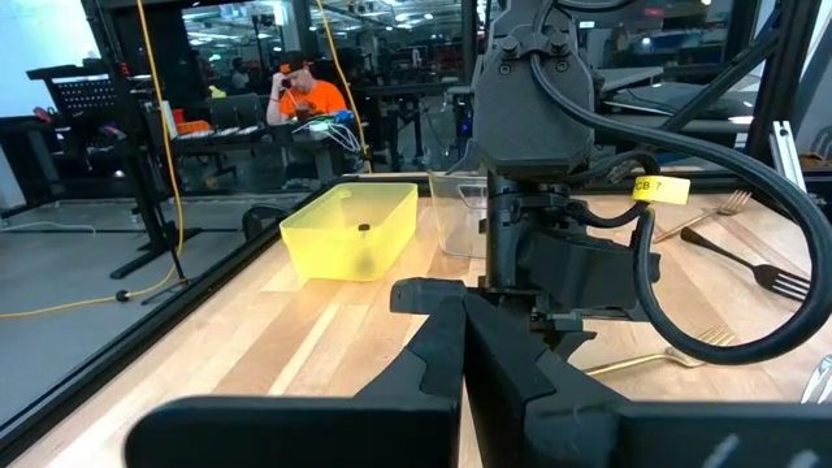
(1) Looking at this frame, should the TCP go left to align with the yellow tray @ (x=347, y=233)?
Solution: yes
(2) Going 540 millimetres along the direction the fingers point: short of the yellow tray @ (x=347, y=233) still?
Solution: no
